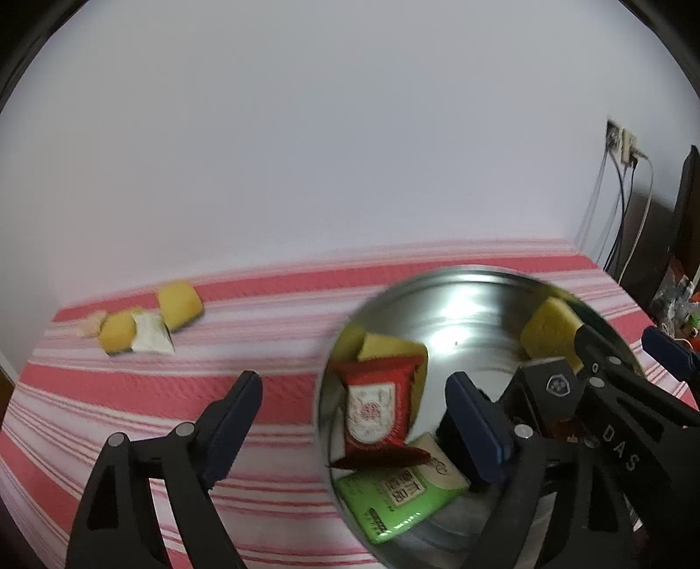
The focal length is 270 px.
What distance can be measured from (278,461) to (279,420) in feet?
0.117

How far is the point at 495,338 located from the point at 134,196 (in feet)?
1.669

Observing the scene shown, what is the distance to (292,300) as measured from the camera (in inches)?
12.32

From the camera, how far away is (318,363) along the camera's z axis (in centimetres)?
24.0

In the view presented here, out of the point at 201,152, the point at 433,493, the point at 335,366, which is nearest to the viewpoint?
the point at 433,493

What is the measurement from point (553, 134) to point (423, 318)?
1.368 ft

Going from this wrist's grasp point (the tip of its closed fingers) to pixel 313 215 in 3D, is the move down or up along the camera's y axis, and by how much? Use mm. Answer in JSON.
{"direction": "up", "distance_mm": 153}

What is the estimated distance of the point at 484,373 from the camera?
21.3cm

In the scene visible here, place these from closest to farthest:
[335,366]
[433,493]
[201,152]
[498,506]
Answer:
1. [498,506]
2. [433,493]
3. [335,366]
4. [201,152]

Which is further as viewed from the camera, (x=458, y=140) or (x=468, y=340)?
(x=458, y=140)

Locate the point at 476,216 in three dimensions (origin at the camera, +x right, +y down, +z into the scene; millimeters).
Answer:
(202, -137, 387)

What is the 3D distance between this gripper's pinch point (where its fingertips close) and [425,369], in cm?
8.9

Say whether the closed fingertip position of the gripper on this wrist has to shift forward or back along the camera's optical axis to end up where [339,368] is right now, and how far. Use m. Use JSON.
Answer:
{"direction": "forward", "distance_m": 0.035}

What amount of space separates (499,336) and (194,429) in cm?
25.7

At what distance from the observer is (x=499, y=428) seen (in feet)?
0.225

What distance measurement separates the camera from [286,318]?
0.289 metres

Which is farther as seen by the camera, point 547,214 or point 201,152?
point 547,214

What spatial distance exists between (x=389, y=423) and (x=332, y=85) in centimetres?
34.9

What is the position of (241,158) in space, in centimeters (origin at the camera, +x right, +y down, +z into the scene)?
(-14.1, -18.4, 29.2)

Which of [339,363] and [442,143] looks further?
[442,143]

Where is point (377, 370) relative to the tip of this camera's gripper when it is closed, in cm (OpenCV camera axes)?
(1.6, 0.7, 2.8)

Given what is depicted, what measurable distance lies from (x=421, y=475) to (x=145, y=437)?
0.764 feet

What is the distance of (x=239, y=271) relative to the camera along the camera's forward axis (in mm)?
375

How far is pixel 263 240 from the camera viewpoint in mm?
370

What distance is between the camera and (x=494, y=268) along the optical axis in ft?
0.754

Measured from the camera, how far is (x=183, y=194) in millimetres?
305

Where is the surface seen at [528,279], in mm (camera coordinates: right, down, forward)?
(171, -21, 220)
